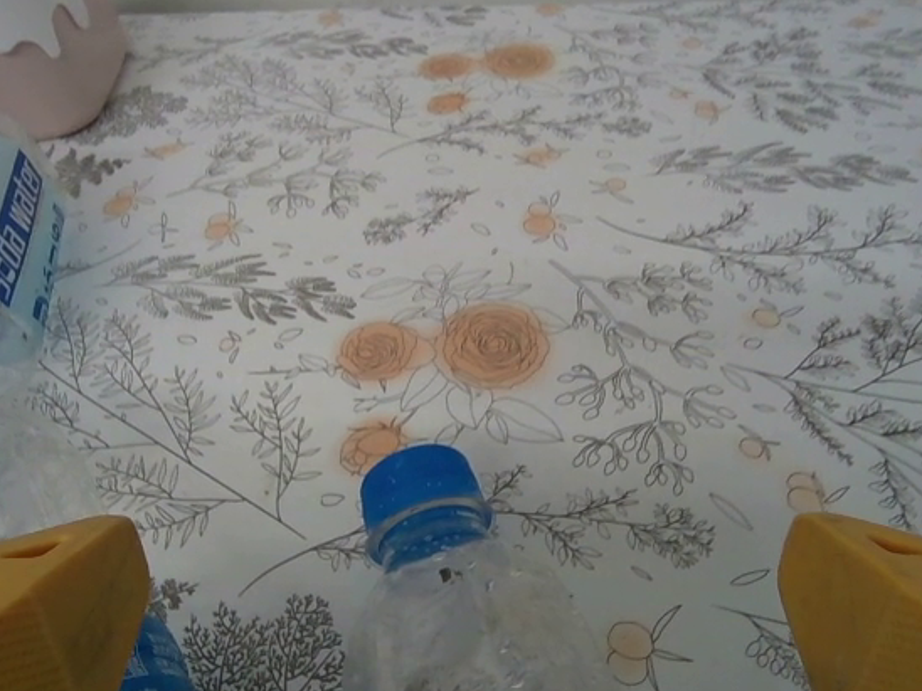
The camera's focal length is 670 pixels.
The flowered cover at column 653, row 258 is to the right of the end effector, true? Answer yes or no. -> yes
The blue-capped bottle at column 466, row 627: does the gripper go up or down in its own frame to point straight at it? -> down
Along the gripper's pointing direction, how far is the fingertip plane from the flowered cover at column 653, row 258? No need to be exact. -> about 17 cm
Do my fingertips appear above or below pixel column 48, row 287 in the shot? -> below
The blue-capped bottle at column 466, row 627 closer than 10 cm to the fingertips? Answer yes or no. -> yes
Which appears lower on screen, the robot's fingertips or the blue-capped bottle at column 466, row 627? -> the blue-capped bottle at column 466, row 627
